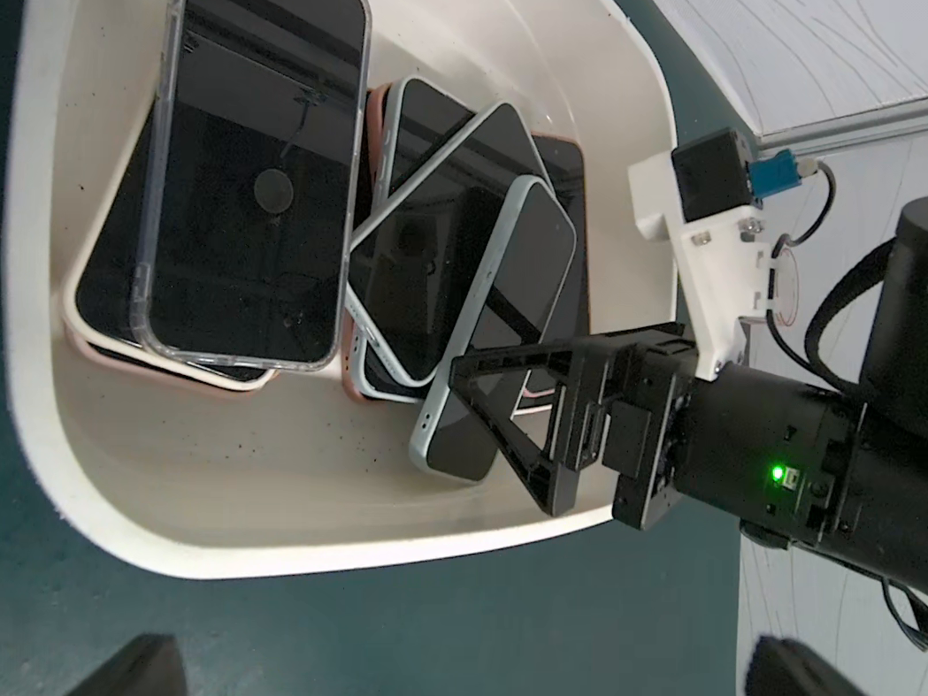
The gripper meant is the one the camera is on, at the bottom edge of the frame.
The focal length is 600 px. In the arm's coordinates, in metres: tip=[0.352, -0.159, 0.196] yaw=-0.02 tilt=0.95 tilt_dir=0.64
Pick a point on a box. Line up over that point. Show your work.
Box: at (33, 193)
Where the gripper would land: (192, 546)
Offset right in the image ≈ -0.039 m
Offset up in the image ≈ 0.085 m
Image right, in the arm's axes = (cos(yaw), sin(yaw)) = (cos(-0.02), sin(-0.02)) = (1.000, -0.020)
Image up, in the arm's axes = (-sin(yaw), cos(yaw)) = (0.020, 1.000)
Move = offset right × image right + offset up × image up = -0.039 × (1.000, -0.020) + 0.085 × (0.020, 1.000) = (-0.037, 0.086) m
New position = tip + move = (0.352, -0.159) + (-0.037, 0.086) = (0.315, -0.073) m
Length of the move = √((-0.037)² + 0.086²) = 0.094 m
Already lined up (within 0.02 m)? 0.094 ≥ 0.02, so no
